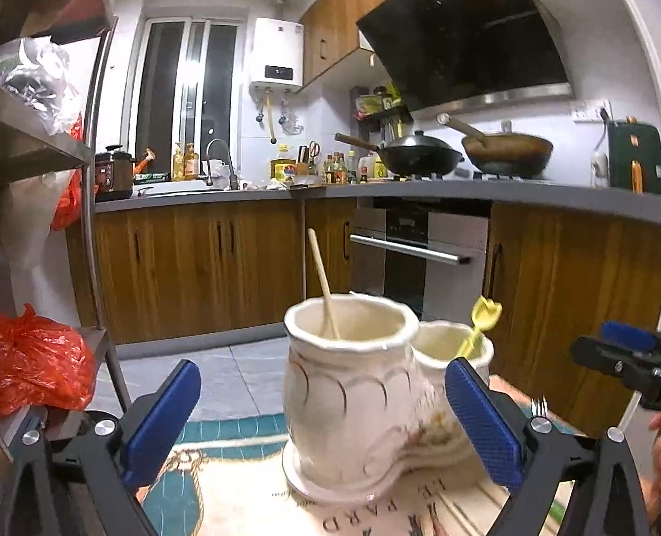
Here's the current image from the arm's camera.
Operator: Give me the depth of point column 488, row 271. Answer in millimetres. Leave out the unit.
Robot: 634
Operator: Point column 416, row 26 or point column 370, row 448, which one's closer?
Robot: point column 370, row 448
Operator: distance from camera to point column 240, row 380? Answer in millimetres. Leave out the unit.
Robot: 1205
Operator: Can you tell how far point column 334, row 115 is from the camera? Answer in millimetres. Leave out the unit.
Robot: 1839
Operator: What's the distance from my viewpoint to point column 457, row 446? Answer in millimetres. Leave out the unit.
Robot: 209
Operator: In this picture, how far from the camera is point column 340, row 95? Answer in millimetres. Leave out the unit.
Robot: 1822
